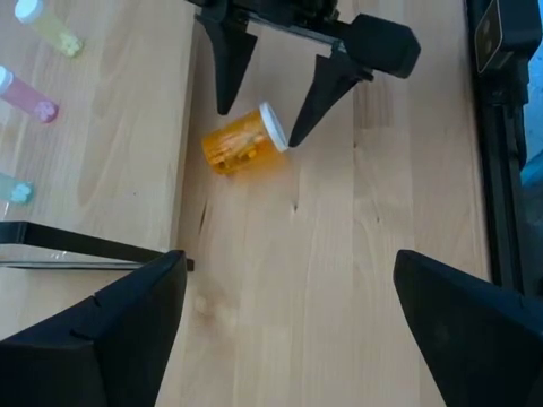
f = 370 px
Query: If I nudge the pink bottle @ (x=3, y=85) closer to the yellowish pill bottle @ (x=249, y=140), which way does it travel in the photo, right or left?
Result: Right
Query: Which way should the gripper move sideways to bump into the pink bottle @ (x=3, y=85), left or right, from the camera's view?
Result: Left
